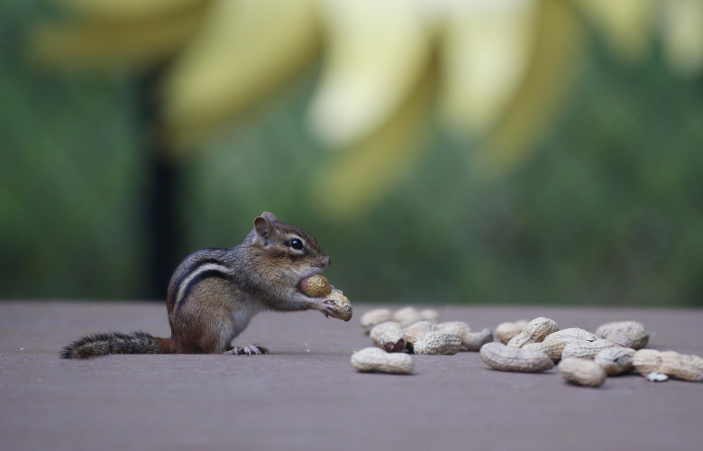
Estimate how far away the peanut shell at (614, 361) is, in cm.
359.0
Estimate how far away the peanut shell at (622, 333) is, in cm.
372.8
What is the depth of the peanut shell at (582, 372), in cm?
354.5
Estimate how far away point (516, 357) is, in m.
3.599
